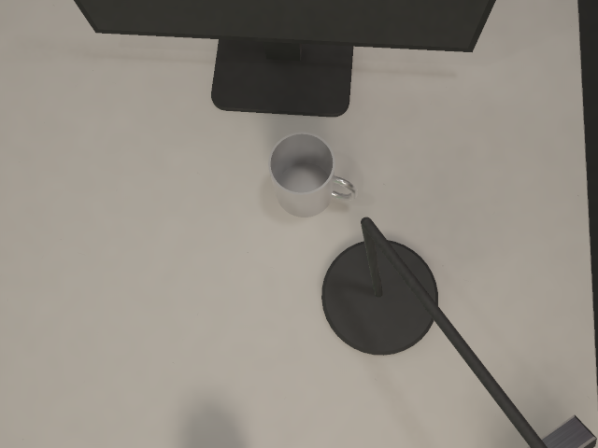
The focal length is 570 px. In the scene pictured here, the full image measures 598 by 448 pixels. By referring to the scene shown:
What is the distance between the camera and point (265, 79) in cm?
90.2

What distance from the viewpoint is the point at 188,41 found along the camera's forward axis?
937 millimetres

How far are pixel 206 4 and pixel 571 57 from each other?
572 mm

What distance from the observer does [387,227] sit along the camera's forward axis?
842 mm

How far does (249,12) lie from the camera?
0.78 meters

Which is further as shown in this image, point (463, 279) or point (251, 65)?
point (251, 65)

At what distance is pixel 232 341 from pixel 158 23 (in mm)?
471

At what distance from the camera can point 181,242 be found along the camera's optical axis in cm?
85.1

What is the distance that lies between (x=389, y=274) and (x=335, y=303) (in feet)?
0.28

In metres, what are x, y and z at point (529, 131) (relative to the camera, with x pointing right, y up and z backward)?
(0.353, 0.142, -0.870)

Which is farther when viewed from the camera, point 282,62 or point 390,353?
point 282,62

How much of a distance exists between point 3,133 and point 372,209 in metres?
0.60

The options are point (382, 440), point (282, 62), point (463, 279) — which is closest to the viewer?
point (382, 440)

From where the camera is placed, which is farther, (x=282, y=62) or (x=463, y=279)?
(x=282, y=62)

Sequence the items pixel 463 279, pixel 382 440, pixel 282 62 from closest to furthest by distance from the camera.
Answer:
pixel 382 440, pixel 463 279, pixel 282 62

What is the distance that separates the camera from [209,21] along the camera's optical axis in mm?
808

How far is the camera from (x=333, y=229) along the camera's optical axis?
845mm

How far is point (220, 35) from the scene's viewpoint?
837 millimetres

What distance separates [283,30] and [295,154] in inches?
6.97

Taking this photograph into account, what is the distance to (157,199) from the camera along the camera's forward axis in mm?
870

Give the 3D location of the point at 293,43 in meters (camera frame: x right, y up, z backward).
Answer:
(-0.008, 0.274, -0.860)

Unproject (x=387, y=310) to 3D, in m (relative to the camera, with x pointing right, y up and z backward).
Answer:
(0.123, -0.121, -0.793)

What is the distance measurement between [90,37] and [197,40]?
0.18m
